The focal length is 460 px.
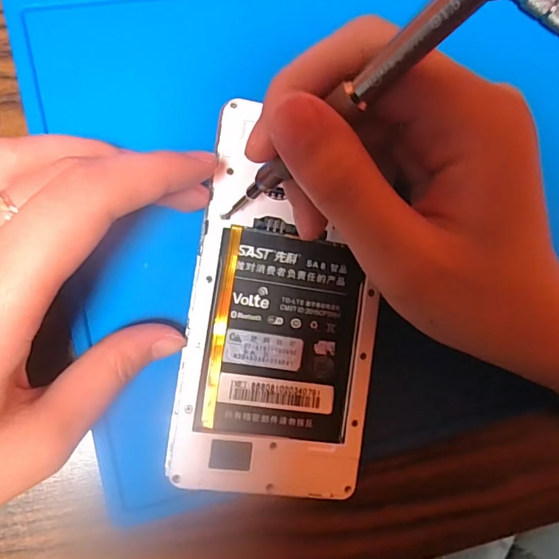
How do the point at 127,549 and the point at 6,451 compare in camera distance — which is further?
the point at 127,549

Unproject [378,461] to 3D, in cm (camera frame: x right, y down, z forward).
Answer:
(3.9, 7.2, 18.1)

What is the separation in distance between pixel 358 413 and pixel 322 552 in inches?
2.30

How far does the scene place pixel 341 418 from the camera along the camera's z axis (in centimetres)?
17.2

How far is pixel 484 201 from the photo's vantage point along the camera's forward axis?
0.115 metres

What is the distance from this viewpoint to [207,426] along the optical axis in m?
0.163

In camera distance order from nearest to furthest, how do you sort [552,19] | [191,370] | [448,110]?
[448,110] → [191,370] → [552,19]

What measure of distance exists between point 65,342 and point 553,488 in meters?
0.208

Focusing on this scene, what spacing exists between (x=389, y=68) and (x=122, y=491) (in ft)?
0.528

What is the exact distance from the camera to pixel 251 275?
0.557 ft

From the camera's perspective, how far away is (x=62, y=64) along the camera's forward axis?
0.165m

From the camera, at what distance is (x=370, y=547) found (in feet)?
0.593

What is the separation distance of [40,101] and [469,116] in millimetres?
142

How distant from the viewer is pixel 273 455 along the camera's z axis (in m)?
0.164

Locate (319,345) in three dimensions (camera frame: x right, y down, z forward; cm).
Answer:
(1.5, 2.5, 17.3)

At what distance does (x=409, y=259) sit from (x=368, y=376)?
6.8 centimetres

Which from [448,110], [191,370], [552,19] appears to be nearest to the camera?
[448,110]

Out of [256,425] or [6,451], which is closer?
[6,451]

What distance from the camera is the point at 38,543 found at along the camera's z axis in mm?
162

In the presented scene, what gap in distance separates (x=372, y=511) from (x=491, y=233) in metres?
0.121

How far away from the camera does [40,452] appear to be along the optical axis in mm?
126

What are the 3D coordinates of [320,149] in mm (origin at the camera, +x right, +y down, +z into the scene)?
(10, -32, 113)
